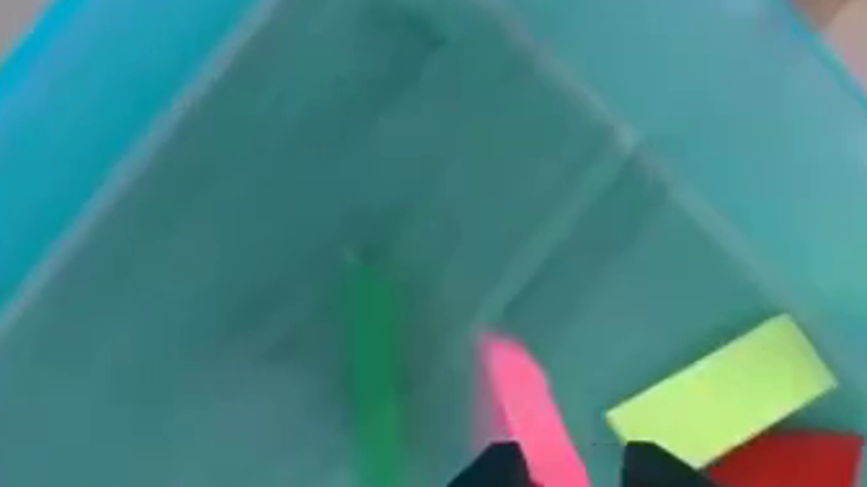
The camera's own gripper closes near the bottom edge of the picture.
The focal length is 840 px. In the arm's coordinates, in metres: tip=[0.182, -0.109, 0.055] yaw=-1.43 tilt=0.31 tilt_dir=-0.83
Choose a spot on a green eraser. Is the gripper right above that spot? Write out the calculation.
Green eraser: at (375, 377)
Where the gripper would land: (468, 371)
Error right in the picture ≈ -0.019 m
Error up in the picture ≈ 0.000 m
Picture right, in the arm's axes = (cos(yaw), sin(yaw)) = (cos(-1.43), sin(-1.43)) = (0.140, -0.990)
Picture up, in the arm's axes = (-sin(yaw), cos(yaw)) = (0.990, 0.140)
Move = error right × picture right + error up × picture up = -0.019 × (0.140, -0.990) + 0.000 × (0.990, 0.140) = (-0.003, 0.019) m
New position = tip + move = (0.182, -0.109) + (-0.003, 0.019) = (0.179, -0.090) m
Length of the move = √((-0.003)² + 0.019²) = 0.019 m
Lined up (within 0.02 m)? 0.019 < 0.02, so yes
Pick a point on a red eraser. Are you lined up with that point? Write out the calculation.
Red eraser: at (788, 475)
Where the gripper would land: (468, 371)
Error right in the picture ≈ 0.077 m
Error up in the picture ≈ -0.028 m
Picture right, in the arm's axes = (cos(yaw), sin(yaw)) = (cos(-1.43), sin(-1.43)) = (0.140, -0.990)
Picture up, in the arm's axes = (-sin(yaw), cos(yaw)) = (0.990, 0.140)
Move = error right × picture right + error up × picture up = 0.077 × (0.140, -0.990) + (-0.028) × (0.990, 0.140) = (-0.017, -0.080) m
New position = tip + move = (0.182, -0.109) + (-0.017, -0.080) = (0.165, -0.189) m
Length of the move = √((-0.017)² + (-0.080)²) = 0.082 m
Lined up (within 0.02 m)? 0.082 ≥ 0.02, so no
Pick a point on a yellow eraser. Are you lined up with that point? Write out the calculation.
Yellow eraser: at (723, 385)
Where the gripper would land: (468, 371)
Error right in the picture ≈ 0.055 m
Error up in the picture ≈ -0.004 m
Picture right, in the arm's axes = (cos(yaw), sin(yaw)) = (cos(-1.43), sin(-1.43)) = (0.140, -0.990)
Picture up, in the arm's axes = (-sin(yaw), cos(yaw)) = (0.990, 0.140)
Move = error right × picture right + error up × picture up = 0.055 × (0.140, -0.990) + (-0.004) × (0.990, 0.140) = (0.004, -0.055) m
New position = tip + move = (0.182, -0.109) + (0.004, -0.055) = (0.186, -0.164) m
Length of the move = √(0.004² + (-0.055)²) = 0.055 m
Lined up (within 0.02 m)? 0.055 ≥ 0.02, so no
